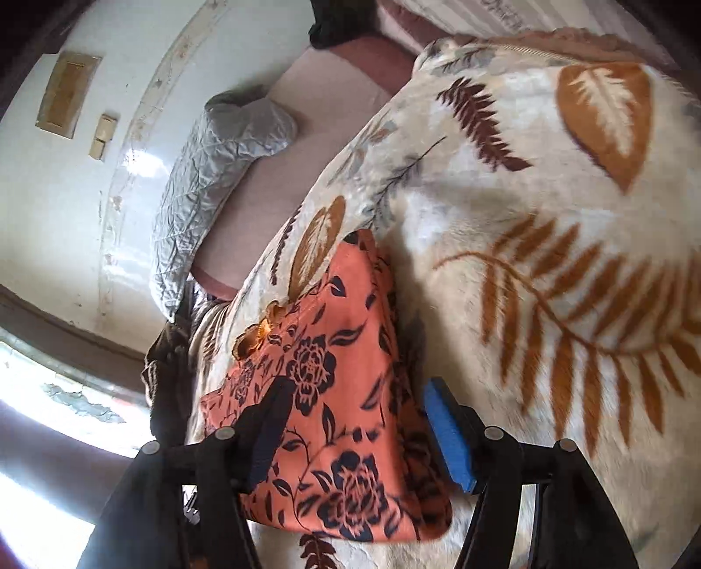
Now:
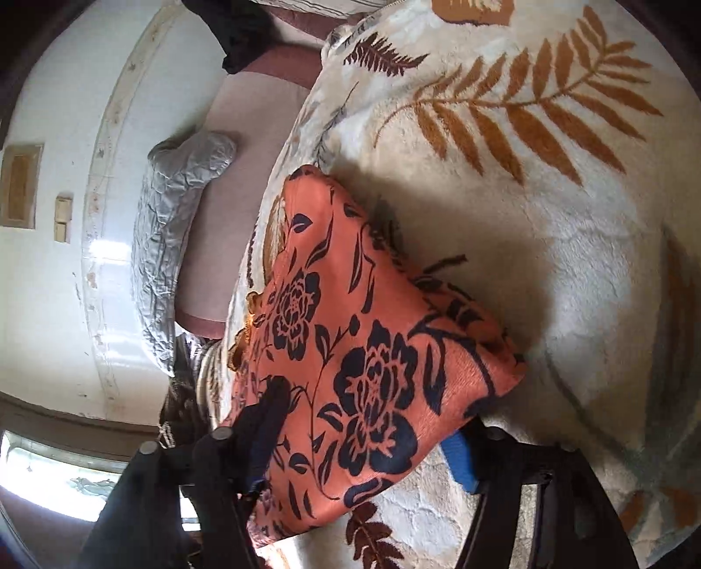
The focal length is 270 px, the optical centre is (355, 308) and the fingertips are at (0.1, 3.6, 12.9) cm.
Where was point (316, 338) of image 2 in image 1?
[323, 415]
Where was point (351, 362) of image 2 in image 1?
[348, 459]
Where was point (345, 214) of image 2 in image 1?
[378, 339]
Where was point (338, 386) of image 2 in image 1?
[334, 467]
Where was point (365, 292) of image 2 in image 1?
[372, 426]
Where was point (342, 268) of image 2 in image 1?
[361, 382]
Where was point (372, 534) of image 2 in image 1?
[320, 548]
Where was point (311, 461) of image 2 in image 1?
[294, 494]
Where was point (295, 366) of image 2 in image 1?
[300, 417]
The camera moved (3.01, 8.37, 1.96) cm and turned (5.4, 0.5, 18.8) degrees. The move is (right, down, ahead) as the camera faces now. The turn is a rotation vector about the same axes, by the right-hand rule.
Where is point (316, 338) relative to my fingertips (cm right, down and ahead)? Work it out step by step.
In image 1: (323, 415)
Lens distortion: small
Corrected for the turn = (323, 415) rotated by (-5.4, -0.5, -18.8) degrees = (361, 451)
Shift in y = 451 - 338 = 113 px
Pixels from centre = 451 - 308 = 143 px
Depth = (focal length * move down - pixels from centre * move ahead) / shift = (270 * 8.37 - 143 * 1.96) / 113 = (2259.9 - 280.28) / 113 = 1979.62 / 113 = 17.5 cm
Right of the camera = (x - centre x) * depth / focal length = (316 - 355) * 17.5 / 270 = -2.5 cm
Down from the camera = (y - centre y) * depth / focal length = (338 - 308) * 17.5 / 270 = 1.9 cm
From the fingertips = (right, down, depth) - fingertips = (-2.5, 1.9, 17.5) - (0.1, 3.6, 12.9) = (-2.6, -1.7, 4.6) cm
Would the fingertips close on that exact spot? no
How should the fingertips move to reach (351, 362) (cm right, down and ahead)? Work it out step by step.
In image 1: (348, 459)
Lens distortion: too large to triangulate
Estimated depth ≈ 13.0 cm
Right of the camera = (x - centre x) * depth / focal length = (351 - 355) * 13.0 / 270 = -0.2 cm
Down from the camera = (y - centre y) * depth / focal length = (362 - 308) * 13.0 / 270 = 2.6 cm
From the fingertips = (right, down, depth) - fingertips = (-0.2, 2.6, 13.0) - (0.1, 3.6, 12.9) = (-0.3, -1.0, 0.1) cm
Would the fingertips close on that exact spot? yes
